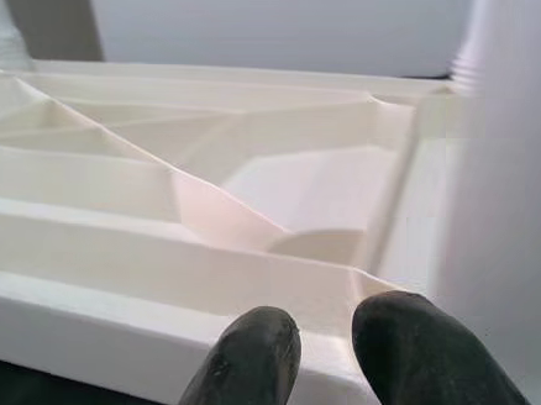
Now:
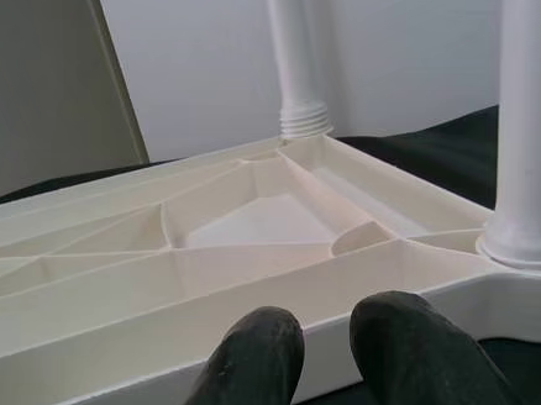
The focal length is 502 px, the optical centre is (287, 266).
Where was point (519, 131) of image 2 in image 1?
moved
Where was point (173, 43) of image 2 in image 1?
out of view
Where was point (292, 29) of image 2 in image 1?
out of view
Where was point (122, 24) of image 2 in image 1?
out of view
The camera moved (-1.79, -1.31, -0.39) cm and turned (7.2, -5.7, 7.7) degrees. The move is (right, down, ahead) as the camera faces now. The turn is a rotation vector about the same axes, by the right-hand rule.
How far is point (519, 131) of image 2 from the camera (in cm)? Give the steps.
Match in image 1: it moved, so can't triangulate
Depth by eye ≈ 17.9 cm
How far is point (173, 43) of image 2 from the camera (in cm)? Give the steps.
Match in image 1: out of view, so can't triangulate
Depth by eye ≈ 57.9 cm
